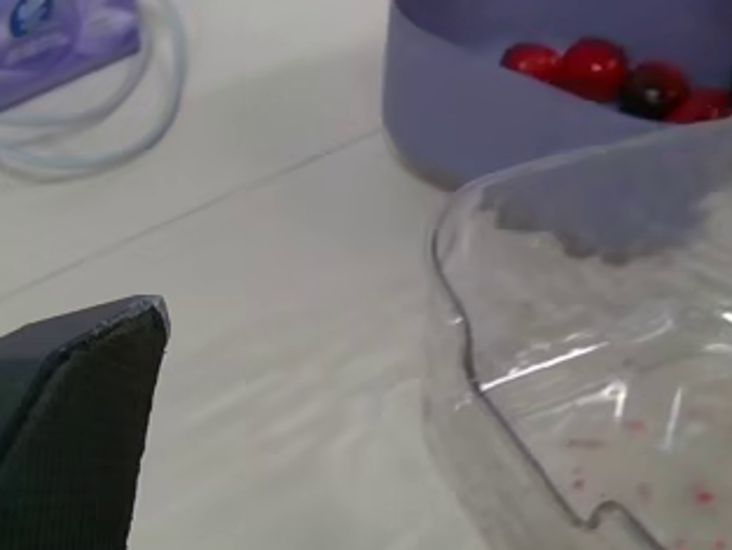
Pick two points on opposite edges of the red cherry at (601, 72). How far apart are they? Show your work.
Real size: about 3.0 cm
Edges: (565, 54), (623, 83)
Size in pixels = sqrt((623 - 565)^2 + (83 - 54)^2) = 65 px
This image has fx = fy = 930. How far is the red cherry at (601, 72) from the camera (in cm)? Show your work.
Depth = focal length * real size / size in pixels = 930 * 3.0 / 65 = 42.9 cm
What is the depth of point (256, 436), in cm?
27.2
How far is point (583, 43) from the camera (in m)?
0.424
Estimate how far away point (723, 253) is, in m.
0.337
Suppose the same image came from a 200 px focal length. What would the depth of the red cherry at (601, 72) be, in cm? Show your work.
Depth = focal length * real size / size in pixels = 200 * 3.0 / 65 = 9.2 cm
